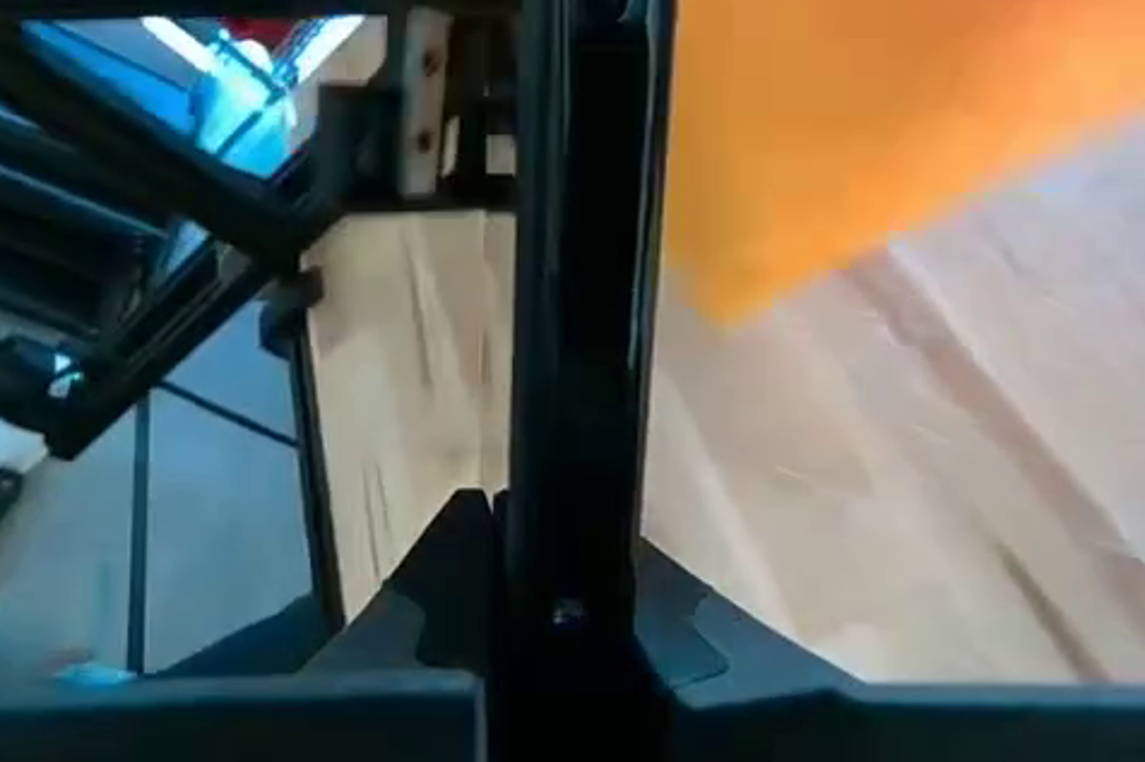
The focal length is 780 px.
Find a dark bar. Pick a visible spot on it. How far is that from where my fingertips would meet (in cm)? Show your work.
Where the fingertips would meet: at (543, 528), depth ≈ 10.9 cm
Dark bar: at (44, 90), depth ≈ 40.5 cm
Forward = object depth - fingertip depth = 40.5 - 10.9 = 29.6 cm
Right of the fingertips ≈ -23.2 cm
Down from the fingertips ≈ -17.9 cm
Straight-line distance = √(forward² + right² + down²) = √(29.6² + (-23.2)² + (-17.9)²) = 41.7 cm
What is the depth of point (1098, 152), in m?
0.24
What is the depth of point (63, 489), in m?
2.44
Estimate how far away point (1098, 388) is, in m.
0.22
